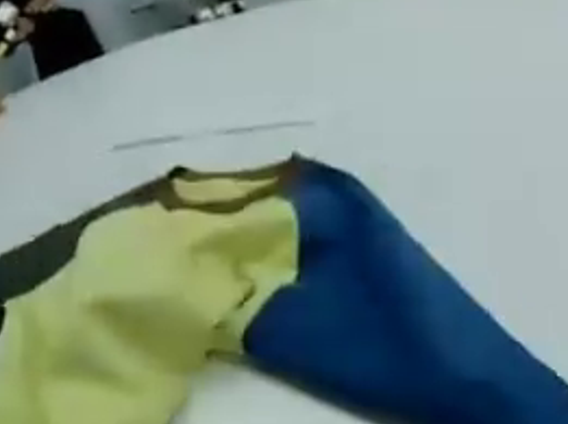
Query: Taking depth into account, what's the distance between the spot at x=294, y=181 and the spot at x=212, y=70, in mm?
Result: Approx. 427 millimetres.
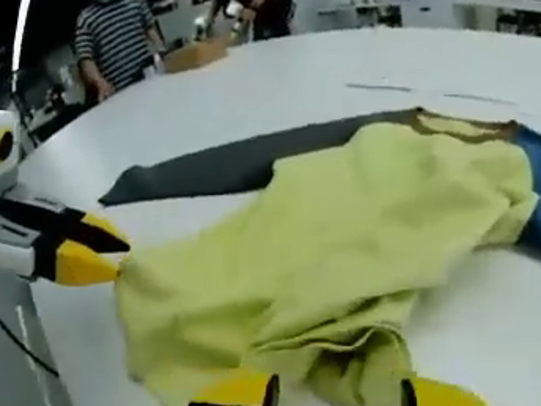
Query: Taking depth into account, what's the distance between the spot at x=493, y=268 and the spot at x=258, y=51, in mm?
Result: Approx. 1188 millimetres.
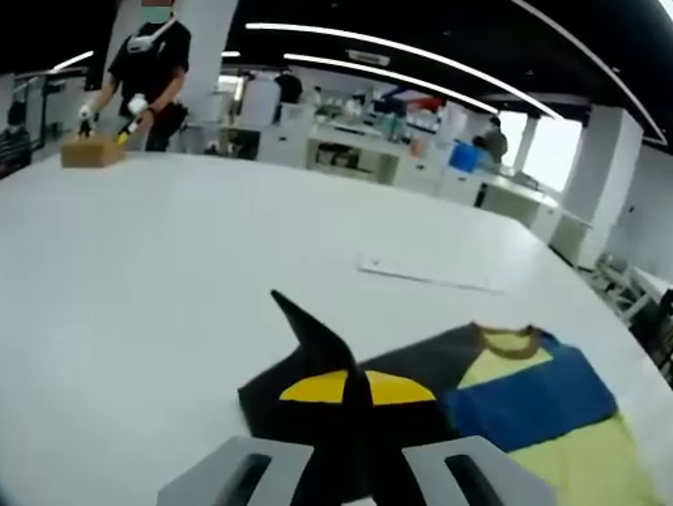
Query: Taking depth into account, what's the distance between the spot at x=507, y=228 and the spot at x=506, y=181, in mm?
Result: Approx. 2749 millimetres.
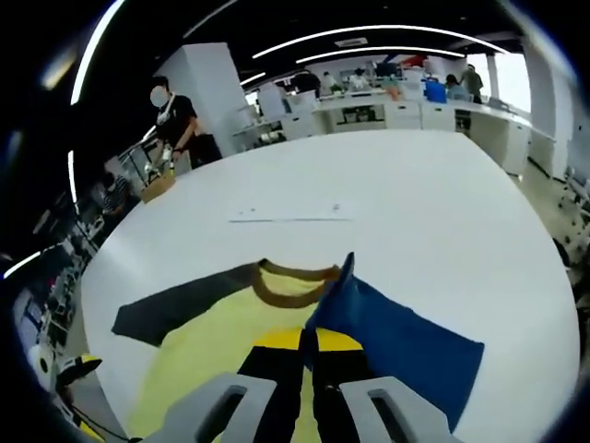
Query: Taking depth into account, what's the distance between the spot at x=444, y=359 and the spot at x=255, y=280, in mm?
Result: Approx. 275 millimetres.
